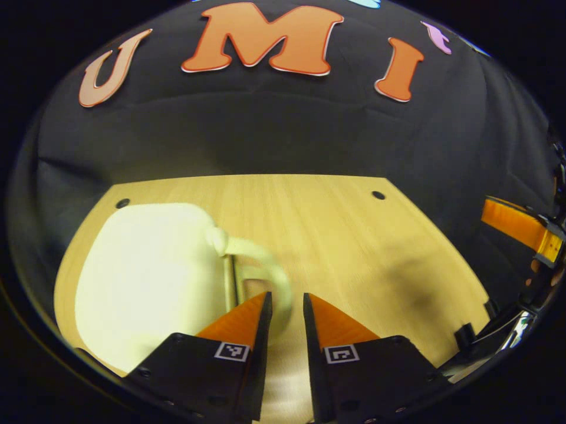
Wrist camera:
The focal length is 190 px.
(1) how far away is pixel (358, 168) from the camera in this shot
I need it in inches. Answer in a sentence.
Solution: Pixel (358, 168) appears at a camera distance of 25.8 inches.
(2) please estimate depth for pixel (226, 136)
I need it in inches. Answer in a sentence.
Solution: Pixel (226, 136) appears at a camera distance of 18.9 inches.
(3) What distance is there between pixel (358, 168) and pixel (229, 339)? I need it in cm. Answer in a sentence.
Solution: The 3D distance between pixel (358, 168) and pixel (229, 339) comes to 71.3 centimeters.
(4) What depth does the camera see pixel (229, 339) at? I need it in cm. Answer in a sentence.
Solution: The depth of pixel (229, 339) is 6.8 centimeters.
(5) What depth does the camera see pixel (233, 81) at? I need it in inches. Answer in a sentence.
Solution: The depth of pixel (233, 81) is 13.8 inches.
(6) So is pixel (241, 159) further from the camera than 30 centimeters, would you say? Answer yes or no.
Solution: Yes
